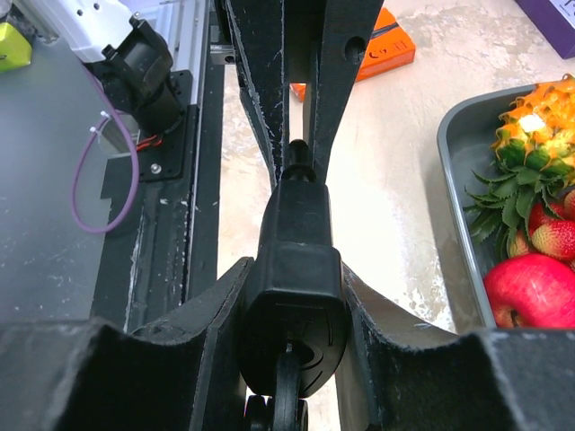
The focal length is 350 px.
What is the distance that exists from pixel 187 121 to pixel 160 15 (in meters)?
0.27

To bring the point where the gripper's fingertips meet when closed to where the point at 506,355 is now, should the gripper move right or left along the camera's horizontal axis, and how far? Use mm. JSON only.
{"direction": "right", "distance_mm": 21}

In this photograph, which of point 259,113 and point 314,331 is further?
point 259,113

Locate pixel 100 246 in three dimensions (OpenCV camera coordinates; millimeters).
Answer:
(-247, 32, 445)

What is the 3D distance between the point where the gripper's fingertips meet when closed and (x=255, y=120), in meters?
0.06

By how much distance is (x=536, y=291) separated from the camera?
28.2cm

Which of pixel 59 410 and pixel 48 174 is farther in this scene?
pixel 48 174

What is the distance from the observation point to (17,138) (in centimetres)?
55.6

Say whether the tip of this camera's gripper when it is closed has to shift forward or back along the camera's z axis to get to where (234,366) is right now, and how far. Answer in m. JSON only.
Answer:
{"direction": "back", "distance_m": 0.055}

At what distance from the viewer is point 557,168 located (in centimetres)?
32.4

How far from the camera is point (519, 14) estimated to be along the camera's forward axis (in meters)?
0.51

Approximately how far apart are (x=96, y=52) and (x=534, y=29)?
0.57m

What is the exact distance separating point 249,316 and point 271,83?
0.298 feet

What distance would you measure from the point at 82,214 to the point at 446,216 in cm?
46.3

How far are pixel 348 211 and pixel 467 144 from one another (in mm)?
166

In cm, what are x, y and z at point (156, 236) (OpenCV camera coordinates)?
(-17.3, 2.0, 44.2)

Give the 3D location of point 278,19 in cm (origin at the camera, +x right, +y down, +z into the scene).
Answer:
(-0.6, -6.9, 12.0)

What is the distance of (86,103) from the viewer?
56.7 cm

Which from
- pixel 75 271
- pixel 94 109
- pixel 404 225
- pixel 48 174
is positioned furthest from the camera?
pixel 94 109

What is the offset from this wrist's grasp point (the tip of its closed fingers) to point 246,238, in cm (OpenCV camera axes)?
(-5.6, 0.3, 27.7)

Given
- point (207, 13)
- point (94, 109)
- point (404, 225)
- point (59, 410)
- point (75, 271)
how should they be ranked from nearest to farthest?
point (59, 410) → point (404, 225) → point (75, 271) → point (94, 109) → point (207, 13)

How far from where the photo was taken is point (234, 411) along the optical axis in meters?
0.10

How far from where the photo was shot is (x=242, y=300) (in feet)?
0.34

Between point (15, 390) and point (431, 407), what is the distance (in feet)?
0.15

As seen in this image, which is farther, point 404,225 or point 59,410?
point 404,225

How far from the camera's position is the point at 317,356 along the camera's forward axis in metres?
0.09

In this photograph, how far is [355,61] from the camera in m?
0.13
